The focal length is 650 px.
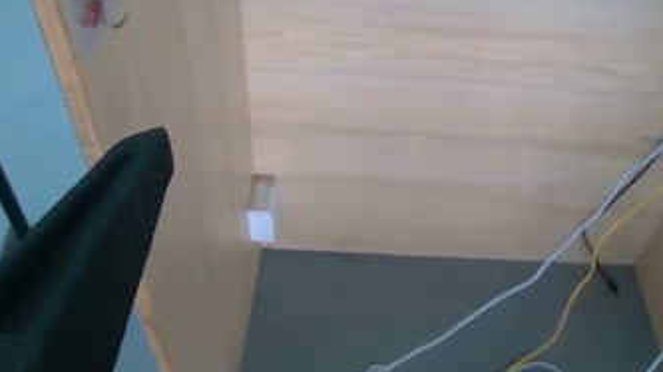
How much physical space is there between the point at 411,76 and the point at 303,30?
0.168 m

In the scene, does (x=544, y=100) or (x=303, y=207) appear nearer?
(x=544, y=100)

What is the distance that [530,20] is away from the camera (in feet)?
2.948

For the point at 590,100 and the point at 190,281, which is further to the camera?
the point at 590,100

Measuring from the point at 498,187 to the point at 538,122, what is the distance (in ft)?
0.493

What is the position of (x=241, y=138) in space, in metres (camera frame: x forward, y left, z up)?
(0.979, 0.128, 0.065)

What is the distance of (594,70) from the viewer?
3.114 ft

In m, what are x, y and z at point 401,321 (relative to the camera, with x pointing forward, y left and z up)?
(1.170, -0.119, -0.236)

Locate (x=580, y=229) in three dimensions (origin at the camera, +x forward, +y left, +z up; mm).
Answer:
(1188, -441, -81)

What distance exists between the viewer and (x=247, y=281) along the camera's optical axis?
112.9 centimetres

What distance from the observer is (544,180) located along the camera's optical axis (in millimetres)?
1113

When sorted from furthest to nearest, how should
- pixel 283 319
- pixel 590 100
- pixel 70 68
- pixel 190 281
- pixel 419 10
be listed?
1. pixel 283 319
2. pixel 590 100
3. pixel 419 10
4. pixel 190 281
5. pixel 70 68

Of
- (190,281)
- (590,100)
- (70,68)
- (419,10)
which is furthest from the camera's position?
(590,100)

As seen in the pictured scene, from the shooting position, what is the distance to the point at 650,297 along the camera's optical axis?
3.898 ft

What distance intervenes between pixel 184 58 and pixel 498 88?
512 mm

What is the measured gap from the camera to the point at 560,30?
907 mm

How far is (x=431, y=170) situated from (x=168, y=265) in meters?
0.570

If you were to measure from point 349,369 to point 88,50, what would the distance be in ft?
2.666

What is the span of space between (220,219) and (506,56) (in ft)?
1.482

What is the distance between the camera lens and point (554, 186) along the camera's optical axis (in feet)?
3.688

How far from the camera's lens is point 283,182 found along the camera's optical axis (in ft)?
3.715

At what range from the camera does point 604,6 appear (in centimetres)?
87.8

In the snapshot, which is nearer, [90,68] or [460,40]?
[90,68]
